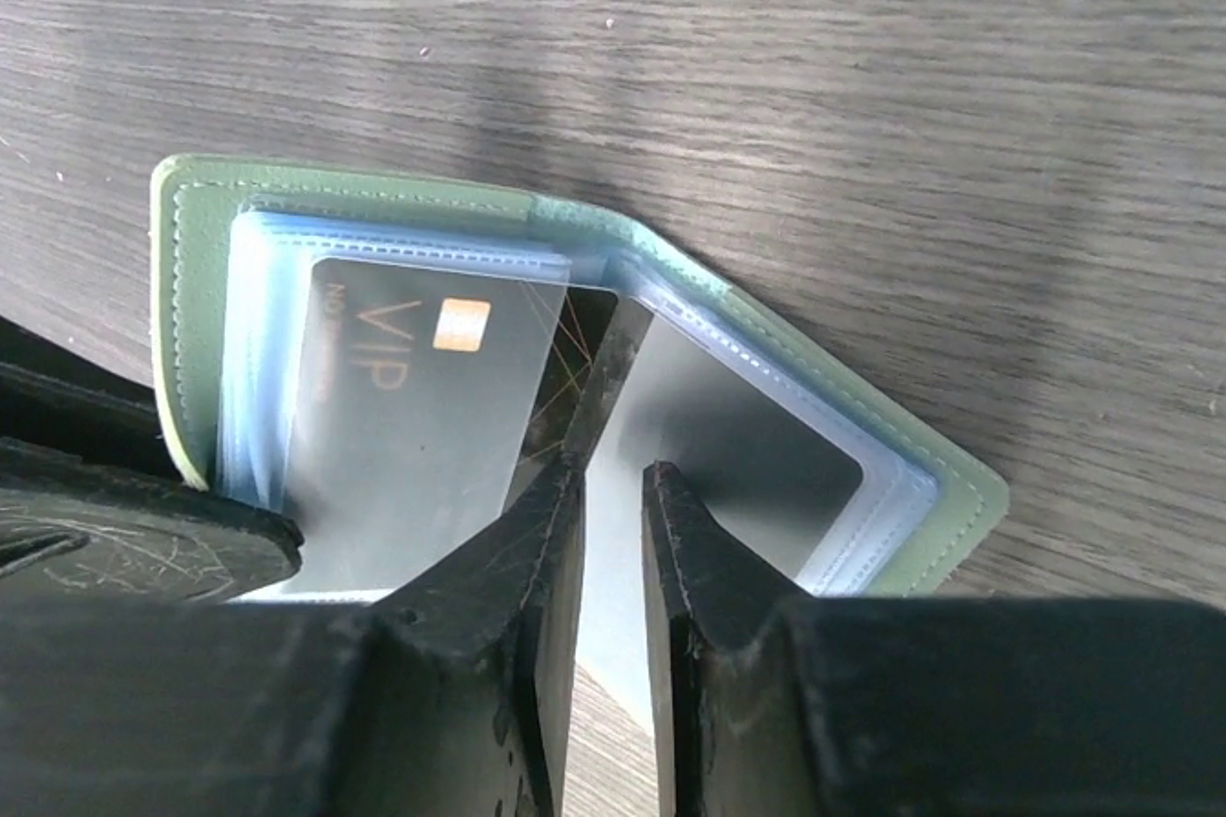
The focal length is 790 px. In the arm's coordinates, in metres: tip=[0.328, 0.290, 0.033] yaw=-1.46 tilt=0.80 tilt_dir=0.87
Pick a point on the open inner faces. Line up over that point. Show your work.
Open inner faces: at (762, 435)
Spot straight below the gripper: (664, 439)
Error right in the picture ≈ 0.024 m
Error up in the picture ≈ 0.008 m
Picture right, in the arm's axes = (cos(yaw), sin(yaw)) = (cos(-1.46), sin(-1.46)) = (0.111, -0.994)
Picture up, in the arm's axes = (-sin(yaw), cos(yaw)) = (0.994, 0.111)
Move = error right × picture right + error up × picture up = 0.024 × (0.111, -0.994) + 0.008 × (0.994, 0.111) = (0.011, -0.023) m
New position = tip + move = (0.328, 0.290) + (0.011, -0.023) = (0.339, 0.267) m
Distance to move = √(0.011² + (-0.023)²) = 0.025 m
Lined up before the move (within 0.02 m)? 0.025 ≥ 0.02, so no
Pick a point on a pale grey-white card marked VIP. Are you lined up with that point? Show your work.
Pale grey-white card marked VIP: at (399, 404)
Spot straight below the gripper: (664, 439)
Error right in the picture ≈ -0.026 m
Error up in the picture ≈ 0.016 m
Picture right, in the arm's axes = (cos(yaw), sin(yaw)) = (cos(-1.46), sin(-1.46)) = (0.111, -0.994)
Picture up, in the arm's axes = (-sin(yaw), cos(yaw)) = (0.994, 0.111)
Move = error right × picture right + error up × picture up = -0.026 × (0.111, -0.994) + 0.016 × (0.994, 0.111) = (0.013, 0.028) m
New position = tip + move = (0.328, 0.290) + (0.013, 0.028) = (0.341, 0.318) m
Distance to move = √(0.013² + 0.028²) = 0.031 m
Lined up (within 0.02 m)? 0.031 ≥ 0.02, so no
